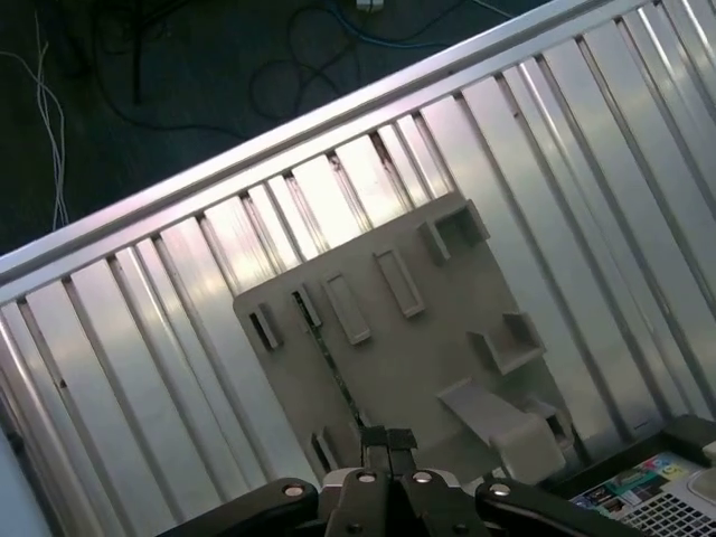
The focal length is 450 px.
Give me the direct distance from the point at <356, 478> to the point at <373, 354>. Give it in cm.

23.7 centimetres.

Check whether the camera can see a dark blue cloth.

No.

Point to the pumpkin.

Can't see any pumpkin.

